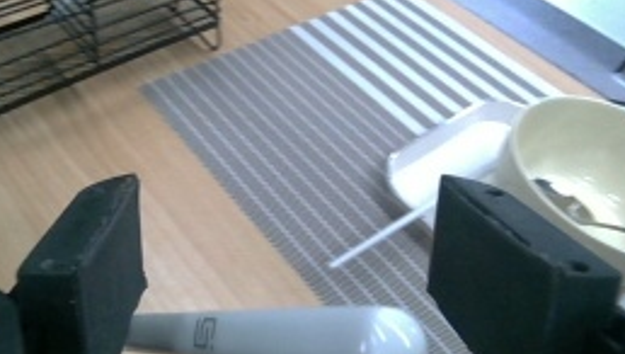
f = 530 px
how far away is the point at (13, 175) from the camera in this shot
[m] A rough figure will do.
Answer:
0.31 m.
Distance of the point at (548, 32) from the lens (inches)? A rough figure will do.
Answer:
69 in.
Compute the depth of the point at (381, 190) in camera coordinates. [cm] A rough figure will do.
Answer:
37 cm.
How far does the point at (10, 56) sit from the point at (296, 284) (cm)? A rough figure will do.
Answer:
28 cm.
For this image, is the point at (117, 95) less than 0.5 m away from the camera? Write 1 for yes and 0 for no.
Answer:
1
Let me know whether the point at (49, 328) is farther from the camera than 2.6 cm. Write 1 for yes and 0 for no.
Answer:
1
